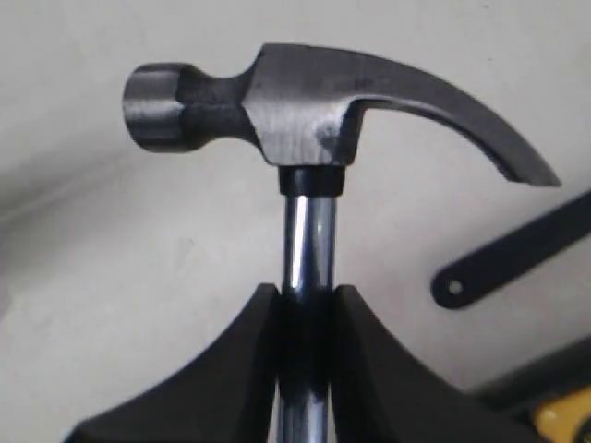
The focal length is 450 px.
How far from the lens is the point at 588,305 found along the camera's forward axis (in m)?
0.254

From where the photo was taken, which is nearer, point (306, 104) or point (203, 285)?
point (306, 104)

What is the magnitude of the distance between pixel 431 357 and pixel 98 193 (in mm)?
224

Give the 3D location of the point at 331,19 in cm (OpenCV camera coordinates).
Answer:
(2.2, -11.2, 28.0)

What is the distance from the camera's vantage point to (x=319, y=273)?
109 mm

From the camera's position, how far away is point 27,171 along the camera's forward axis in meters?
0.294

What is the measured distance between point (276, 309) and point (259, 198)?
17.9cm

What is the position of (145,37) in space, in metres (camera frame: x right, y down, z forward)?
(-0.095, -0.105, 0.293)

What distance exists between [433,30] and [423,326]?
17.3cm

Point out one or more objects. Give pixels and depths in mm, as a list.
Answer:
- hammer (305, 111): 101 mm

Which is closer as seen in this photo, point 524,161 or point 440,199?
point 524,161

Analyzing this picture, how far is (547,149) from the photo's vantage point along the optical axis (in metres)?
0.260

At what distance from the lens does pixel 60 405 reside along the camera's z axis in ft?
0.925

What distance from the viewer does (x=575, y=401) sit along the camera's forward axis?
0.222 metres

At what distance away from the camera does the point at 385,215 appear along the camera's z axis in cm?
26.8

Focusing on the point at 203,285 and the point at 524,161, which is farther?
the point at 203,285

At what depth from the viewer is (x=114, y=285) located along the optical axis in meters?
0.283
